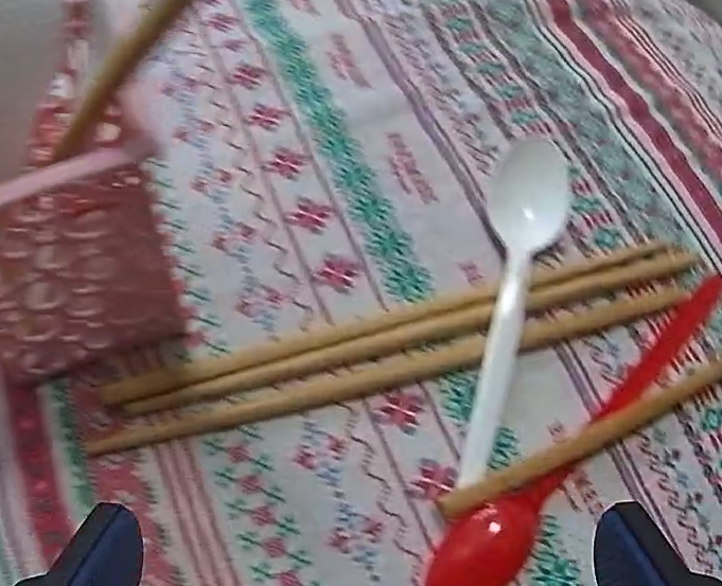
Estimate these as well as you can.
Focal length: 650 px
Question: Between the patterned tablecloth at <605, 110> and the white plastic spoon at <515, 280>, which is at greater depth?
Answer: The patterned tablecloth.

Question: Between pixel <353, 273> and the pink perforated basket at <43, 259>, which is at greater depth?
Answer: Pixel <353, 273>.

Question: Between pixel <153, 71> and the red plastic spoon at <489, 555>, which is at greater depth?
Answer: Pixel <153, 71>.

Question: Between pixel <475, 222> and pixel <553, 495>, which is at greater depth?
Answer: Pixel <475, 222>.

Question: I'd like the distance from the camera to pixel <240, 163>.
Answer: 267 millimeters.

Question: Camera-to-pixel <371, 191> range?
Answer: 266 millimeters.

